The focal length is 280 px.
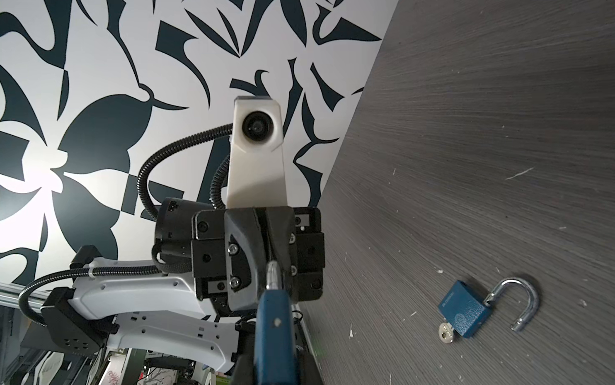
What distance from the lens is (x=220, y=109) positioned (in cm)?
66.2

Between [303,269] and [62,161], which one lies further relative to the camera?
[62,161]

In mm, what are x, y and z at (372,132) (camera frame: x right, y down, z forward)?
(123, -108, 571)

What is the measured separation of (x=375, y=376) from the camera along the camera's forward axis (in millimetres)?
358

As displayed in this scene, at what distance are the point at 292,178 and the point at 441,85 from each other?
41.4 cm

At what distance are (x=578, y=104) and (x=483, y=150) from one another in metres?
0.078

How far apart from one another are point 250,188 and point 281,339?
129 millimetres

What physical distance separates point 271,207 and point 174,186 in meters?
0.576

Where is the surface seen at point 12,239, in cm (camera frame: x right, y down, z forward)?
(-73.4, 10.7, 60.5)

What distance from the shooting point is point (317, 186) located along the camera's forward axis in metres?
0.779

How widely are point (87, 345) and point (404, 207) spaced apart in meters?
0.475

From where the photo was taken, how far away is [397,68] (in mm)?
559

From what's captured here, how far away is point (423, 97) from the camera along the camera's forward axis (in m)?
0.457

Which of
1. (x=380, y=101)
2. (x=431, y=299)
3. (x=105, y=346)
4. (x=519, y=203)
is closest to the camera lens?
(x=519, y=203)

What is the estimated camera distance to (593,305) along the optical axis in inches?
8.27

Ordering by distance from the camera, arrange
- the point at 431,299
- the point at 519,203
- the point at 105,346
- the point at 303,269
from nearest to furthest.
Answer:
the point at 303,269 < the point at 519,203 < the point at 431,299 < the point at 105,346

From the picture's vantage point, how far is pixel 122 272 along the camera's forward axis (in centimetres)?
31.9

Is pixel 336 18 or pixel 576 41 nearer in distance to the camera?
pixel 576 41

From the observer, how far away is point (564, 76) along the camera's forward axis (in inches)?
11.09

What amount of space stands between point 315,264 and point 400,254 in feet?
0.682

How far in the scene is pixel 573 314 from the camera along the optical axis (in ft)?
0.712

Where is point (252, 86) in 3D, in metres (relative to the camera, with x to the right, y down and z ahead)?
(-0.137, -0.236, 0.669)

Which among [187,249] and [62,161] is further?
[62,161]
